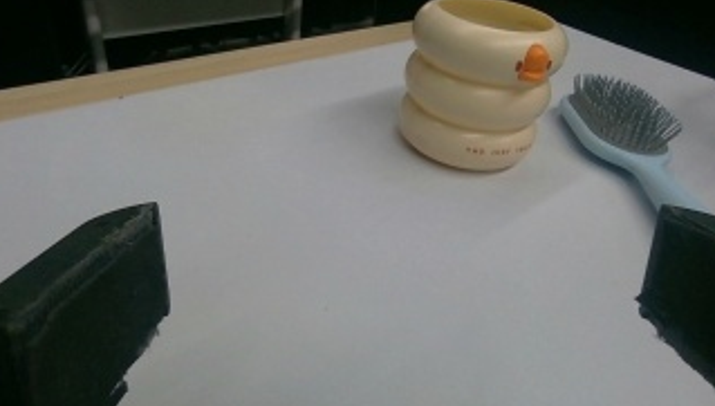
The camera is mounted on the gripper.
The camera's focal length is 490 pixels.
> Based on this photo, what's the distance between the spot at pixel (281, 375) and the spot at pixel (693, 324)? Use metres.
about 0.162 metres
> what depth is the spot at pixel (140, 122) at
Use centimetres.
about 34.9 centimetres
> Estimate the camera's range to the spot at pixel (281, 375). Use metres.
about 0.204 metres
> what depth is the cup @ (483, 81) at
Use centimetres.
about 30.0 centimetres
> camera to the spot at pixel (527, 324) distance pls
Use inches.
about 9.5 inches
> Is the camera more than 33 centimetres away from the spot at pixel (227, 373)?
no
